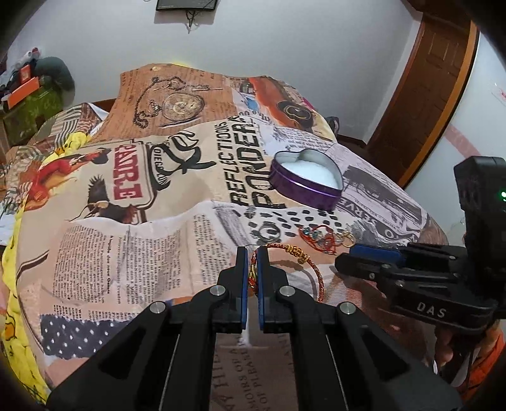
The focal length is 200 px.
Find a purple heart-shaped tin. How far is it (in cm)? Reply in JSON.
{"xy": [296, 187], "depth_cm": 22.8}
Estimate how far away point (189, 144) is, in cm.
31.2
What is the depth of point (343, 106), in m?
1.621
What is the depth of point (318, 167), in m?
0.267
